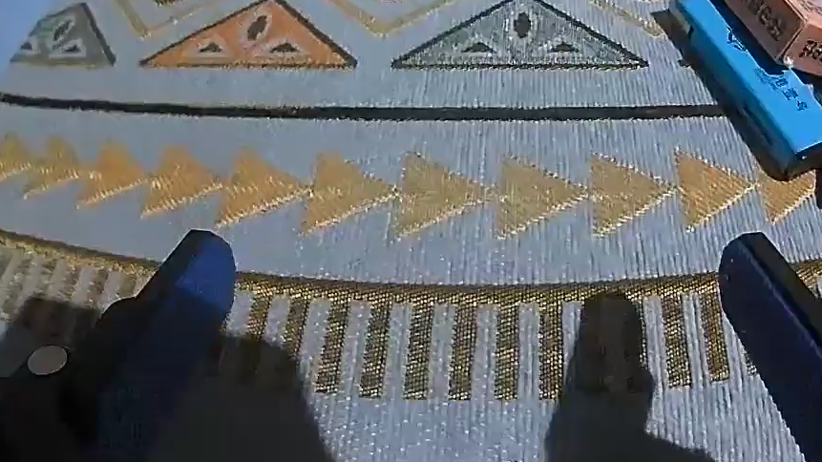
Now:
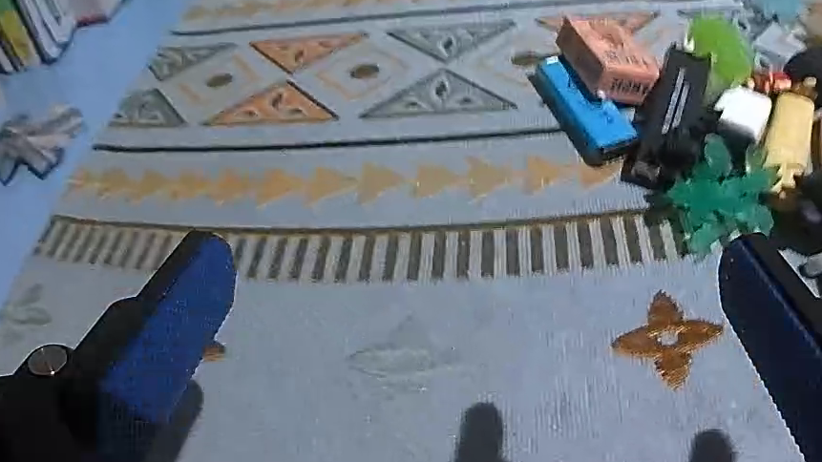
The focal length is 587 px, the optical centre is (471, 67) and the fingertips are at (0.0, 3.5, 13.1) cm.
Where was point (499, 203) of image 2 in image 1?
[644, 243]
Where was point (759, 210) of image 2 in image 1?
out of view
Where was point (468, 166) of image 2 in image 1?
[586, 168]
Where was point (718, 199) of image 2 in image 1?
out of view
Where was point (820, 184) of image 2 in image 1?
out of view
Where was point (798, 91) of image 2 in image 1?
out of view
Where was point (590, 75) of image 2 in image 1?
[770, 31]
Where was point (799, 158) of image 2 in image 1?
out of view
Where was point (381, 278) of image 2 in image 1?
[448, 387]
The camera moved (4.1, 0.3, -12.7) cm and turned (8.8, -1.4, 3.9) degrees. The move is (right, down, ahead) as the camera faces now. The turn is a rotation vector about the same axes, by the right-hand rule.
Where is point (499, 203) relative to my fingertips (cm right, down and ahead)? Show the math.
Same point in image 1: (644, 243)
Lens distortion: small
Corrected for the turn = (644, 243) rotated by (-8.8, 1.4, -3.9) degrees = (686, 335)
Parallax in x = 686 - 499 = 187 px
Pixels from centre = 686 - 471 = 215 px
Depth = (focal length * move right - pixels from centre * move ahead) / parallax = (587 * 4.1 - 215 * (-12.7)) / 187 = (2406.7 - (-2730.5)) / 187 = 5137.2 / 187 = 27.5 cm
Right of the camera ~ 1.4 cm
Down from the camera ~ 6.5 cm
Offset = (right, down, depth) - fingertips = (1.4, 6.5, 27.5) - (0.0, 3.5, 13.1) = (1.4, 3.0, 14.4) cm
Is that point where the fingertips would close? no
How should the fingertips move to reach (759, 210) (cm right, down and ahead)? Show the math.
Same point in image 1: out of view, so can't triangulate
Depth ~ 23.2 cm
Right of the camera ~ 12.7 cm
Down from the camera ~ 6.3 cm
Offset = (right, down, depth) - fingertips = (12.7, 6.3, 23.2) - (0.0, 3.5, 13.1) = (12.7, 2.8, 10.1) cm
Is that point where the fingertips would close? no
